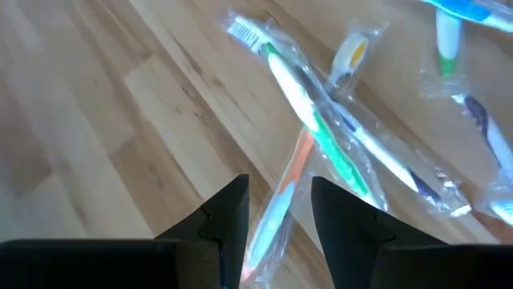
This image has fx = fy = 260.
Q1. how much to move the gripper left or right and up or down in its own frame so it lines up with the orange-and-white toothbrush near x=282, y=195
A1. The gripper should go 0.6 centimeters to the right and 3.6 centimeters down.

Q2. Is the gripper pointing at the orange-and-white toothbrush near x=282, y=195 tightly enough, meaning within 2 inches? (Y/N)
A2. Y.

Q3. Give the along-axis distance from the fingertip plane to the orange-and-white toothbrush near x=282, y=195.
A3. The orange-and-white toothbrush near x=282, y=195: 5.9 centimeters.

